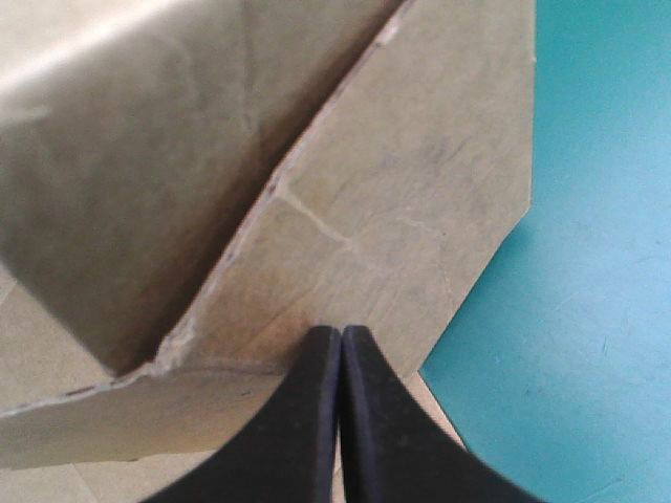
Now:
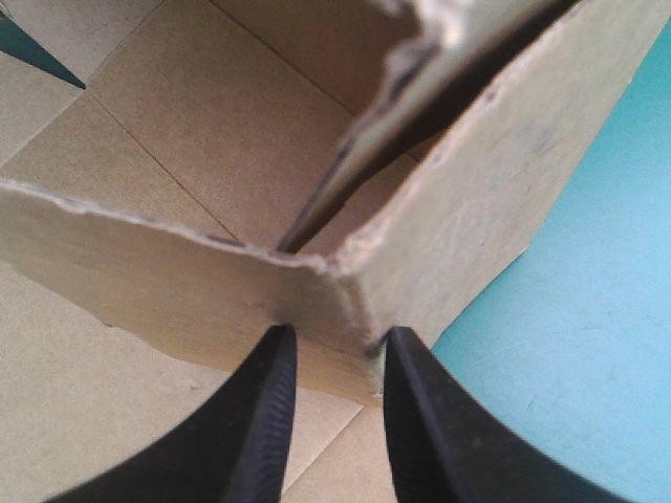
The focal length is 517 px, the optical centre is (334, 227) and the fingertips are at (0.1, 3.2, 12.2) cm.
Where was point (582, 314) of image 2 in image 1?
[631, 249]
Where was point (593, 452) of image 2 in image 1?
out of view
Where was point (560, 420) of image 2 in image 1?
[636, 356]
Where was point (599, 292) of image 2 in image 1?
[642, 224]
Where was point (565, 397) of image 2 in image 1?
[636, 333]
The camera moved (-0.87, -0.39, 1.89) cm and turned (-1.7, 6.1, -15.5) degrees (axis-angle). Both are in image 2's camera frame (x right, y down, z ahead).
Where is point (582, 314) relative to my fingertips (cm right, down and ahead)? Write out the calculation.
Same point in image 1: (631, 249)
Lens distortion: small
Without the rotation = (631, 249) rotated by (1.7, -6.1, 15.5) degrees = (548, 300)
Shift in x = 548 - 582 = -34 px
Pixels from centre = 548 - 334 = 214 px
Depth = (focal length · move right - pixels from centre · move ahead) / shift = (517 · (-0.87) - 214 · 1.89) / (-34) = (-449.79 - 404.46) / (-34) = -854.25 / (-34) = 25.1 cm
Right of the camera = (x - centre x) · depth / focal length = (582 - 334) · 25.1 / 517 = 12.0 cm
Down from the camera = (y - centre y) · depth / focal length = (314 - 227) · 25.1 / 517 = 4.2 cm
From the fingertips = (right, down, depth) - fingertips = (12.0, 4.2, 25.1) - (0.1, 3.2, 12.2) = (11.9, 1.0, 12.9) cm
Would the fingertips close on that exact spot? no
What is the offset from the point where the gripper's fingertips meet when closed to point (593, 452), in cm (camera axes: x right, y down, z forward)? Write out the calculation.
Same point in image 1: out of view, so can't triangulate
Depth by eye ≈ 22.5 cm
Right of the camera = (x - centre x) · depth / focal length = (593 - 334) · 22.5 / 517 = 11.3 cm
Down from the camera = (y - centre y) · depth / focal length = (452 - 227) · 22.5 / 517 = 9.8 cm
From the fingertips = (right, down, depth) - fingertips = (11.3, 9.8, 22.5) - (0.1, 3.2, 12.2) = (11.2, 6.6, 10.3) cm
Would the fingertips close on that exact spot? no
